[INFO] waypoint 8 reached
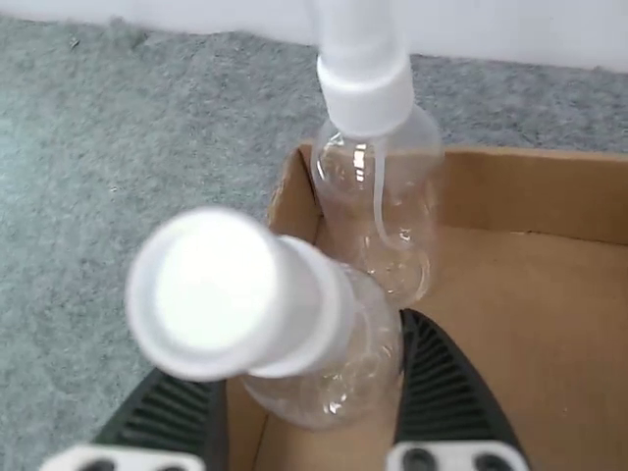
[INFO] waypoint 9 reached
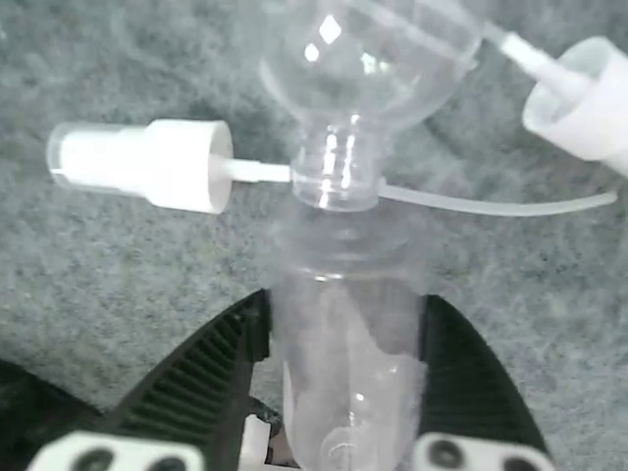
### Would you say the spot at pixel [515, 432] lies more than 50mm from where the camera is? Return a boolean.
True

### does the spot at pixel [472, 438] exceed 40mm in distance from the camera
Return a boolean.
True

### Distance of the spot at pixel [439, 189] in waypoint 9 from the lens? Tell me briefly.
The depth is 129mm.

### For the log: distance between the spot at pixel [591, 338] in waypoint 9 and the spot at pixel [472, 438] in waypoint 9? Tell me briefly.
Best guess: 95mm.

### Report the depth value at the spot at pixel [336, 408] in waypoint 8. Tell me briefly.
Roughly 107mm from the viewpoint.

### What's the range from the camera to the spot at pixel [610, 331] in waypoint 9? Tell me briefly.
About 149mm from the camera.

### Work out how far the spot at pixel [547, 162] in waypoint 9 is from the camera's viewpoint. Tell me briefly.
124mm or so.

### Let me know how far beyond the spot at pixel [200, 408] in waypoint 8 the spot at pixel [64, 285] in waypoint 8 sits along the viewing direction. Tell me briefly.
Looks like 214mm.

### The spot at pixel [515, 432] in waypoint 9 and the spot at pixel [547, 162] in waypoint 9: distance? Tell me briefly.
76mm

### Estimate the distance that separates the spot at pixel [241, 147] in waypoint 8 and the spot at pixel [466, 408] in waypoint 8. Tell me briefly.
Around 283mm, point to point.

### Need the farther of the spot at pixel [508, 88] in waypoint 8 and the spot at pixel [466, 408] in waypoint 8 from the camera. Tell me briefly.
It would be the spot at pixel [508, 88] in waypoint 8.

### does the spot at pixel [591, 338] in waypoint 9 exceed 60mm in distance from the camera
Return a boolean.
True

